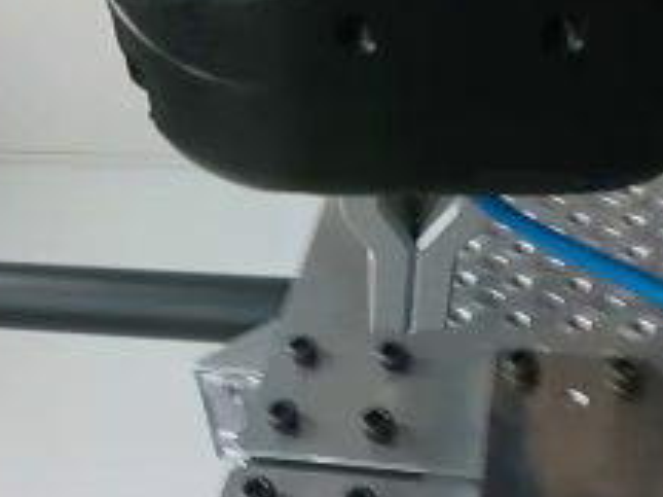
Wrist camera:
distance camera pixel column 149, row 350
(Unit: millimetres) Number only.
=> 1352
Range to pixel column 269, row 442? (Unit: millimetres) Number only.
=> 285
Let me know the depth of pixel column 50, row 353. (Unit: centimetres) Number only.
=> 136.9
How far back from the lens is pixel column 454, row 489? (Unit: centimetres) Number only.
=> 26.4
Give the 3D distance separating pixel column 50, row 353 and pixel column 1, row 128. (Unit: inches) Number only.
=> 23.1
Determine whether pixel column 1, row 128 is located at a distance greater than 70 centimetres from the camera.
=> yes
